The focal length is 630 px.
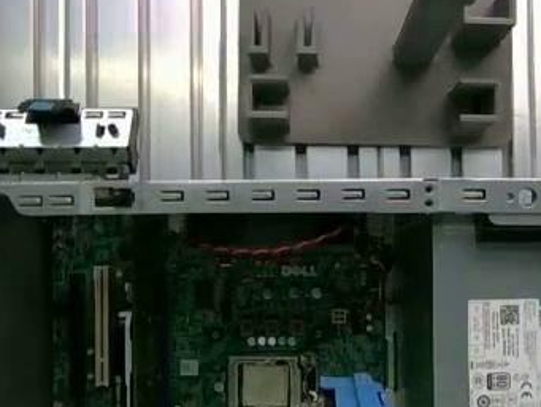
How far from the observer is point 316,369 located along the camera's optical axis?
0.447m

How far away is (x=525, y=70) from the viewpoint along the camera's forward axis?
482 millimetres

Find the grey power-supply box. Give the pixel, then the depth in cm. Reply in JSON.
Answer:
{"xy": [511, 358], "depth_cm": 30.6}

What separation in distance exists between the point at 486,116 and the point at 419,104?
59 mm

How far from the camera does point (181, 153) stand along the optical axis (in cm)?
49.0

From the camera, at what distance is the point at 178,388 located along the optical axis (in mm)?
453

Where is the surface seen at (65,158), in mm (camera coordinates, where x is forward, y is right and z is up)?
(361, -112, 24)

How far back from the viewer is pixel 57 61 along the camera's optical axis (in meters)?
0.504

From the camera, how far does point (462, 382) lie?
307 millimetres

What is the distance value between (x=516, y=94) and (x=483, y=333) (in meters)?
0.242

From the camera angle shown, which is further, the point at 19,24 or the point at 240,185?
the point at 19,24

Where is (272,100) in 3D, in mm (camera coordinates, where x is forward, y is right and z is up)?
(464, 2, 73)

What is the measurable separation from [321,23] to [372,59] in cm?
4.7

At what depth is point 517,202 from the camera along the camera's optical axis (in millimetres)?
301

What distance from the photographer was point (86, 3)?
50.8 centimetres

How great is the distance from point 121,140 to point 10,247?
10.4 cm

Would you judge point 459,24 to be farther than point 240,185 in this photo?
Yes

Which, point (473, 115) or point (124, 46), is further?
point (124, 46)
